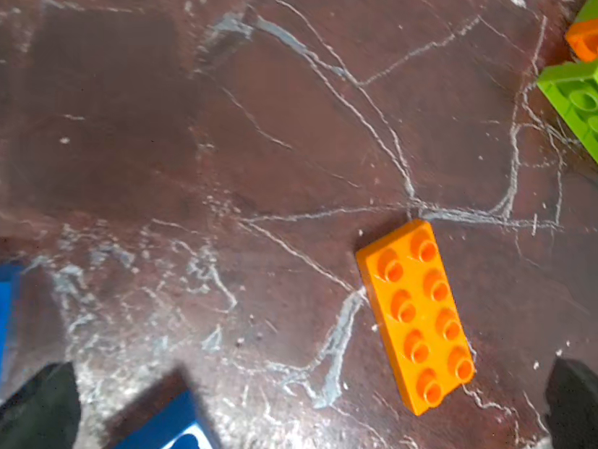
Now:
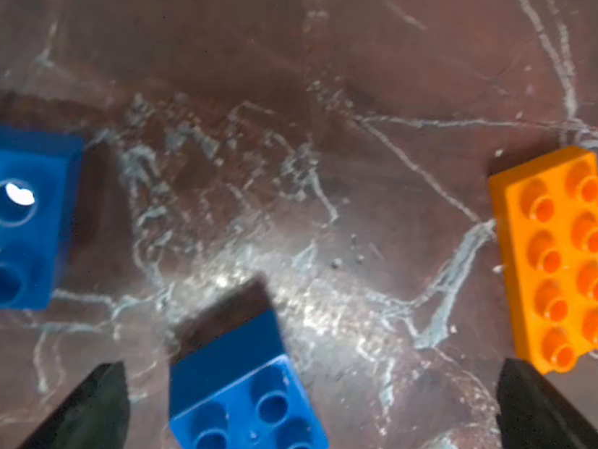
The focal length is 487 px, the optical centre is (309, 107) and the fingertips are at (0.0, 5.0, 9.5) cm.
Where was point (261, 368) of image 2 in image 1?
[178, 437]
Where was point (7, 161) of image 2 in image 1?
out of view
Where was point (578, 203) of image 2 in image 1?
[422, 263]
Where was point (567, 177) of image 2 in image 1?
[410, 244]
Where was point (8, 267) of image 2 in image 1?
out of view
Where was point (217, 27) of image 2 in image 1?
[128, 165]
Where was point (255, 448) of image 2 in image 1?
out of view
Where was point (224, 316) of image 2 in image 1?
[147, 403]
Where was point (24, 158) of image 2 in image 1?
out of view
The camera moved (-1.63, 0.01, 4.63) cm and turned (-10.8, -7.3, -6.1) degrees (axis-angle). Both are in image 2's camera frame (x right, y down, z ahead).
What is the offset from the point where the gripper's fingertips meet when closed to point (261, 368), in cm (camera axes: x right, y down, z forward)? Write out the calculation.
Match in image 1: (178, 437)
Lens distortion: small, but non-square pixels can throw off triangulation
Depth by eye ≈ 11.9 cm
Right of the camera ≈ -1.2 cm
Down from the camera ≈ 6.0 cm
Offset = (right, down, depth) - fingertips = (-1.2, 6.0, 11.9) - (0.0, 5.0, 9.5) = (-1.2, 1.0, 2.4) cm
Is that point where the fingertips would close? no
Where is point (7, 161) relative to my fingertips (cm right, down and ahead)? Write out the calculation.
Match in image 1: out of view, so can't triangulate
Depth by eye ≈ 9.6 cm
Right of the camera = (x - centre x) × depth / focal length = (7 - 309) × 9.6 / 487 = -6.0 cm
Down from the camera = (y - centre y) × depth / focal length = (161 - 107) × 9.6 / 487 = 1.1 cm
Offset = (right, down, depth) - fingertips = (-6.0, 1.1, 9.6) - (0.0, 5.0, 9.5) = (-6.0, -3.9, 0.1) cm
Is that point where the fingertips would close? no
